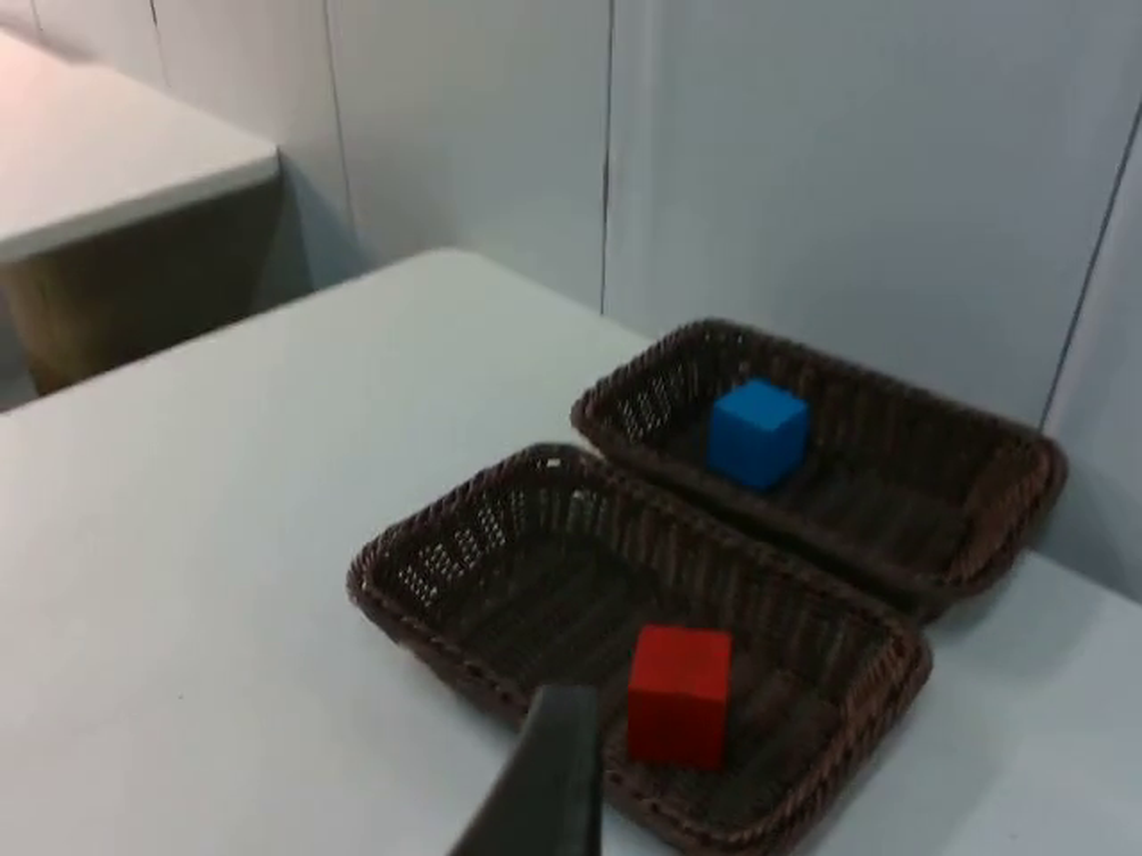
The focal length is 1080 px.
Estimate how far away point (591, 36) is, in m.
0.860
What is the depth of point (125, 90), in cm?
146.3
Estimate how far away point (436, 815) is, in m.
0.562
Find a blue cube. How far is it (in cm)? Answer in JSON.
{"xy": [755, 434], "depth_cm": 72.7}
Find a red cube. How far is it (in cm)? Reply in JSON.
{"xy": [678, 694], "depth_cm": 54.3}
